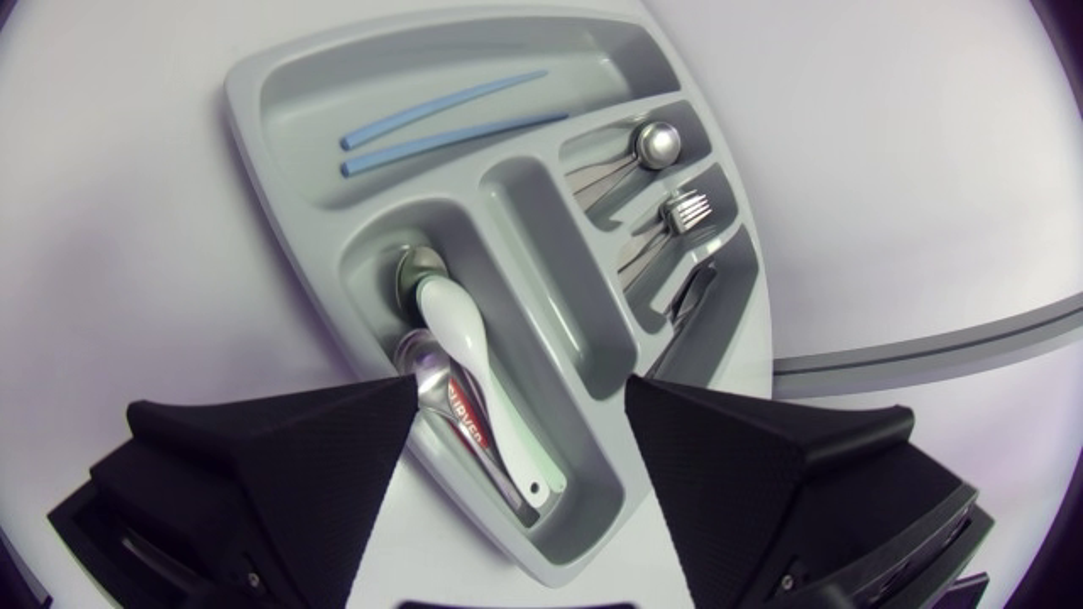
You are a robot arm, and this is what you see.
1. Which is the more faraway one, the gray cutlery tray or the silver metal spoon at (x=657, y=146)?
the silver metal spoon
